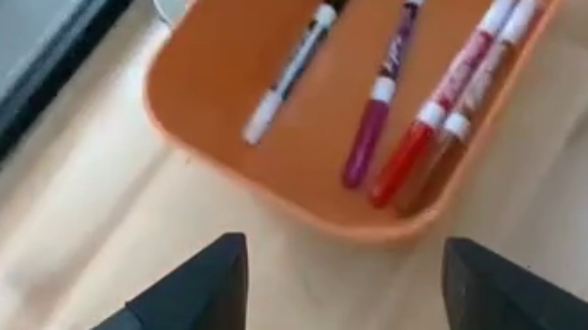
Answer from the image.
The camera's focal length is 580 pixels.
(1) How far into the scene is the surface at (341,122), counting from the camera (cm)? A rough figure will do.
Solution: 31
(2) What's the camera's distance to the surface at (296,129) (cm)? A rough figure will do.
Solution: 32
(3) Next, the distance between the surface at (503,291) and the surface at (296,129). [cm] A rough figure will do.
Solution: 24
